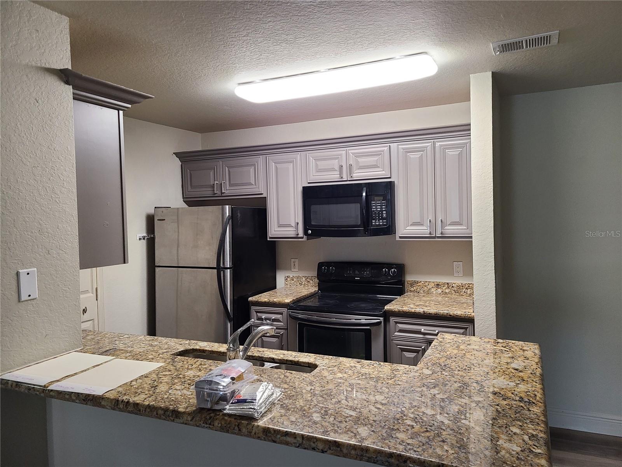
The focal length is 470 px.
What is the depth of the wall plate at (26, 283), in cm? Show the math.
Edge pixels: (27, 269), (28, 300)
Actual size ≈ 11.9 cm
Size in pixels = √((28 − 27)² + (300 − 269)²) = 31 px
Depth = focal length × actual size / size in pixels = 470 × 11.9 / 31 = 180.4 cm
